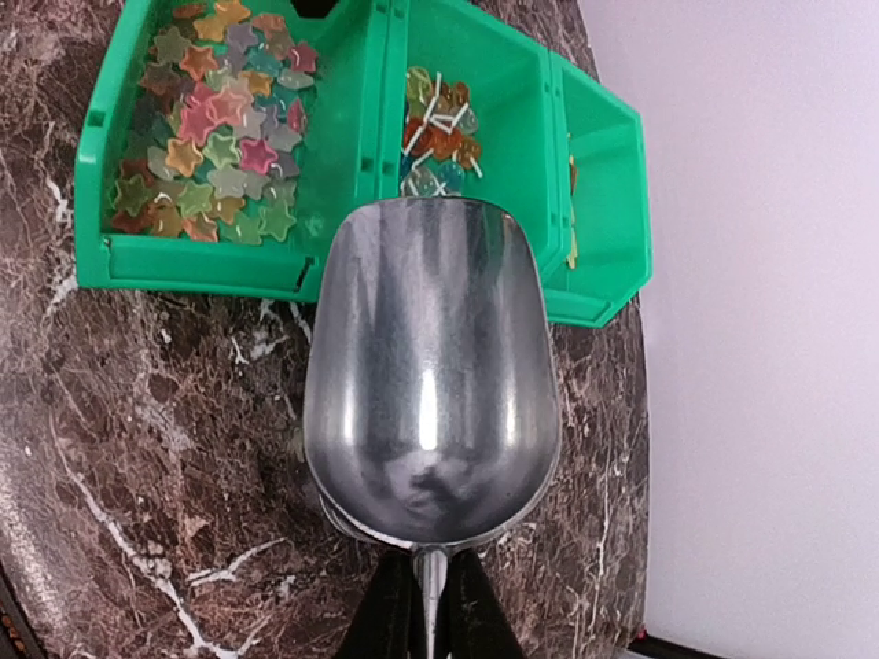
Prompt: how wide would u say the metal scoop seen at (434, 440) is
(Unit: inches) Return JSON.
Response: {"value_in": 2.3}

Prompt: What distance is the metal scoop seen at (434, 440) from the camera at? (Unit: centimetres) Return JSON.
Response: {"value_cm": 9.9}

